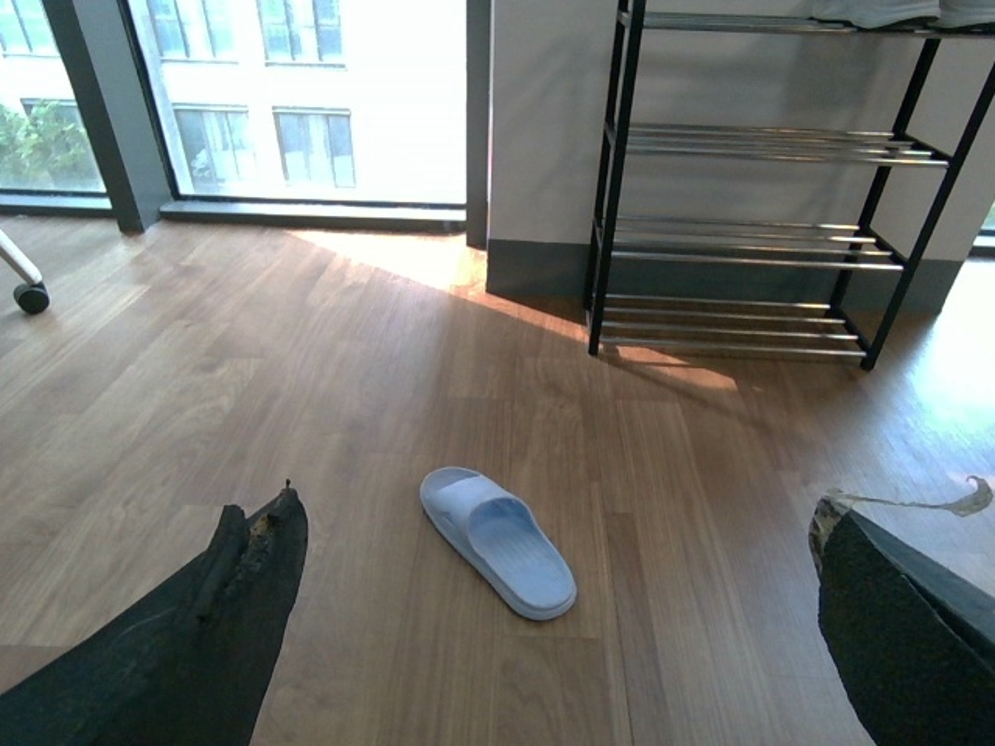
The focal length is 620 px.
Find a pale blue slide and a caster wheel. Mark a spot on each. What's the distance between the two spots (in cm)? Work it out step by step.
Pale blue slide: pixel (482, 519), depth: about 73.1 cm
Caster wheel: pixel (33, 296), depth: about 121.0 cm
Offset in the image plane: about 95.3 cm
Depth offset = 121.0 - 73.1 = 47.9 cm
Distance = sqrt(offset in the image plane^2 + depth offset^2) = sqrt(95.3^2 + 47.9^2) = 106.7 cm
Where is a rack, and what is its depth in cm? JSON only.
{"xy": [816, 327], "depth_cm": 122.4}
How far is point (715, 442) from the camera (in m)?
0.898
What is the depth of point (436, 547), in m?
0.729
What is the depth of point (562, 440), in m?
0.895
